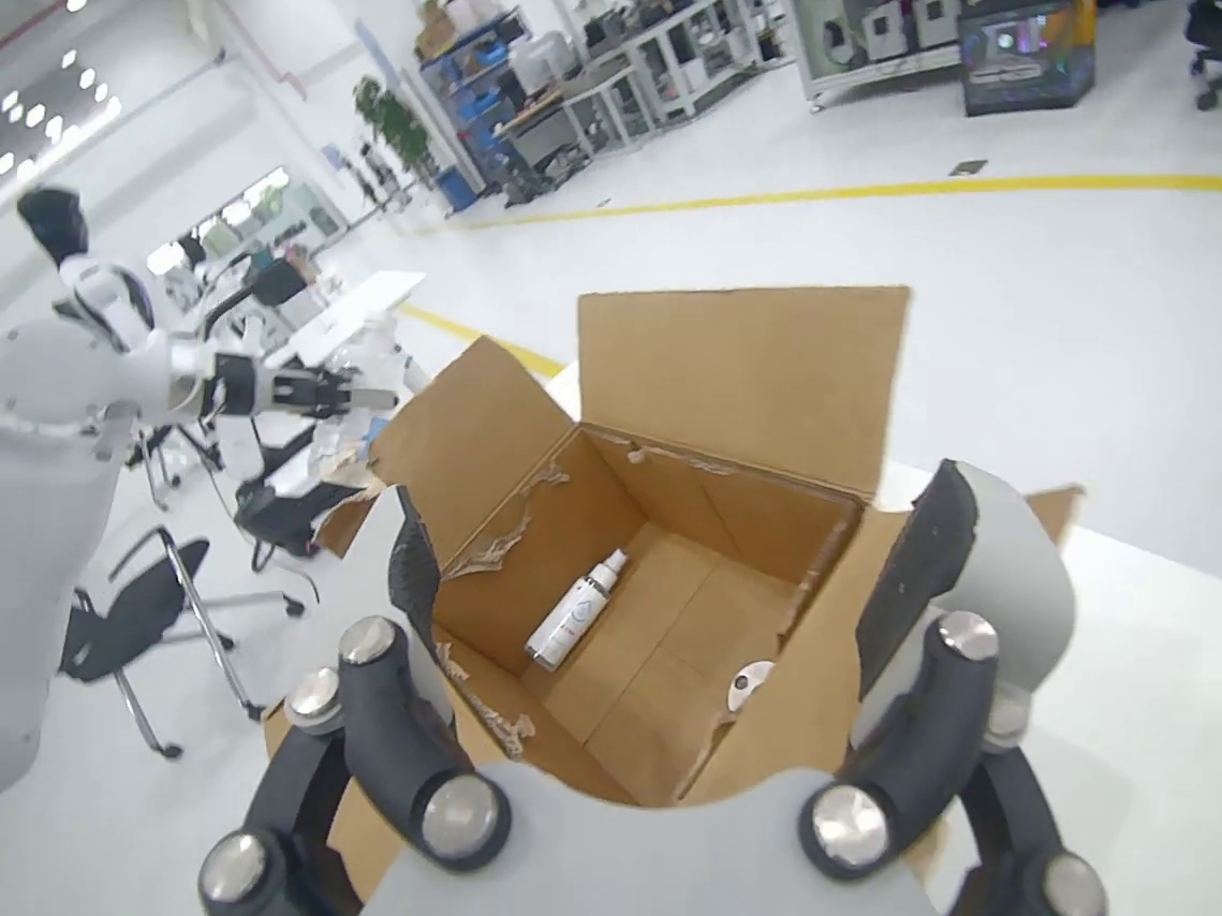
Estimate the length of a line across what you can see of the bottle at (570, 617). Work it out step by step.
True size: about 13.6 cm
Edge pixels: (536, 662), (622, 552)
Apparent size = sqrt((622 - 536)^2 + (662 - 552)^2) = 140 px
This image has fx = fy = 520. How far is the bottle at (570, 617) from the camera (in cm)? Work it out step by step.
Distance = focal length * true size / apparent size = 520 * 13.6 / 140 = 50.5 cm
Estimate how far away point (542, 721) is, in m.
0.44
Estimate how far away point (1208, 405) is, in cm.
97.2
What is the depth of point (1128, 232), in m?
1.37
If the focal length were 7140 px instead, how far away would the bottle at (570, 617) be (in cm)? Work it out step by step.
Distance = focal length * true size / apparent size = 7140 * 13.6 / 140 = 693.6 cm
